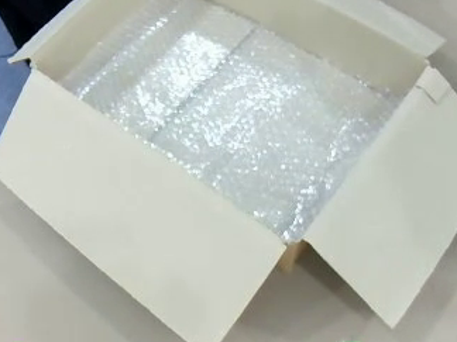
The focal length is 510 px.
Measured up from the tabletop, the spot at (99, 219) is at 6.2 cm.
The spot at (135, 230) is 6.8 cm above the tabletop.
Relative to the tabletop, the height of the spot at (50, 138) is 7.5 cm.
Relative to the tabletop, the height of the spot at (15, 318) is 0.0 cm.
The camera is 51.3 cm above the tabletop.
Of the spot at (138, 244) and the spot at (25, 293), the spot at (138, 244) is higher.
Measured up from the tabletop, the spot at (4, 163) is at 5.0 cm.
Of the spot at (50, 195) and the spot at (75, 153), the spot at (50, 195) is lower.
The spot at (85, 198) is 6.4 cm above the tabletop.
